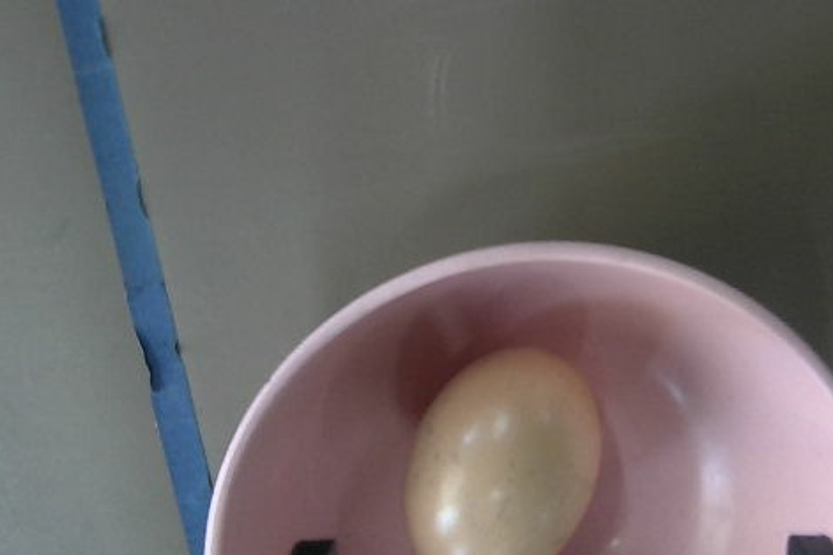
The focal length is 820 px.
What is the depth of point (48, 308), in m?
0.205
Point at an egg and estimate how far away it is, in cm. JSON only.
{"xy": [503, 467], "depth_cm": 17.9}
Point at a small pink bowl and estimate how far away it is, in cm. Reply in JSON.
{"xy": [734, 444], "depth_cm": 18.8}
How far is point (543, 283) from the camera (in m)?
0.169
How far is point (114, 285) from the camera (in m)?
0.204
